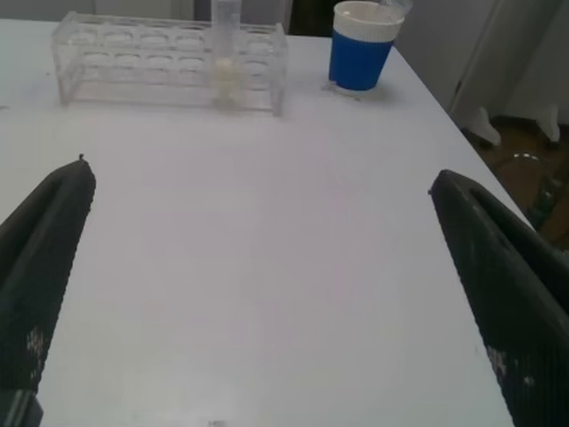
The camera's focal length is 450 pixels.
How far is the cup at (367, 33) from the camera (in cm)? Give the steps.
Physical span ≈ 10.0 cm
Edges: (362, 89), (370, 1)
Span in pixels = √((370 - 362)² + (89 - 1)²) = 88 px
Distance from the camera = focal length × physical span / span in pixels = 450 × 10.0 / 88 = 51.1 cm
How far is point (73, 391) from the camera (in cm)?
24.6
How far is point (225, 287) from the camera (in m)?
0.306
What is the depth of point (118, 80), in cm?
47.3
